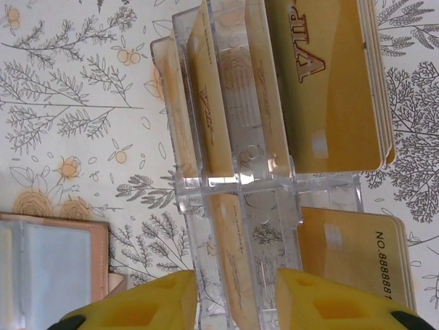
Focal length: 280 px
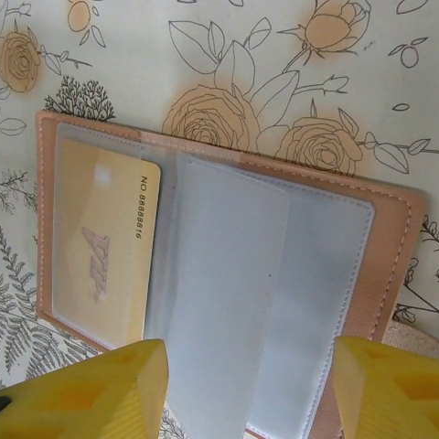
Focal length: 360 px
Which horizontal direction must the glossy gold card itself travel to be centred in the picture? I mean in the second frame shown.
right
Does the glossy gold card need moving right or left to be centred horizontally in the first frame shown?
left
